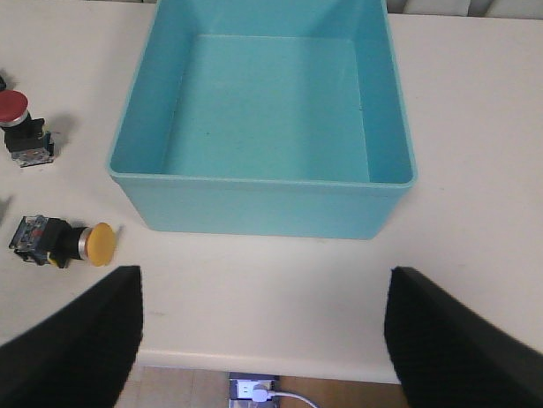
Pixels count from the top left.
1. Depth to pixel (183, 222), please. Roughly is fine.
39 centimeters
2. So how far away from us is pixel (101, 244) in this picture? Roughly is fine.
38 centimeters
3. Pixel (20, 242) and pixel (12, 198): which one is nearer to the camera?
Pixel (20, 242)
4. How far away does pixel (408, 57) sit from the point where this was shot? Roughly is fine.
55 centimeters
5. Depth to pixel (82, 223), please. Roughly is fine.
42 centimeters
6. How far do you reckon pixel (183, 222) is from pixel (3, 195)? Roughly is fine.
19 centimeters
